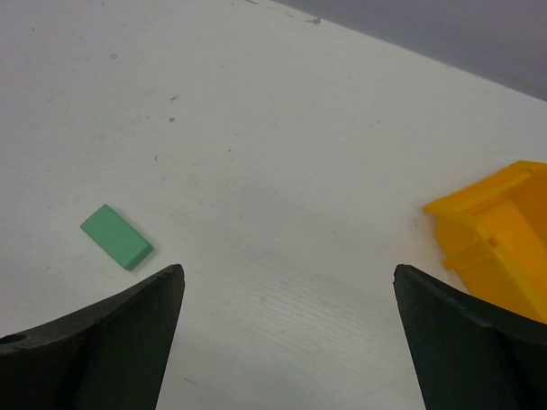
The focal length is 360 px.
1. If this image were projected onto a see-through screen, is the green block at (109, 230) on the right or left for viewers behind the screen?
Right
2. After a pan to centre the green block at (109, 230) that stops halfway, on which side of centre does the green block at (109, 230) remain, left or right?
Left
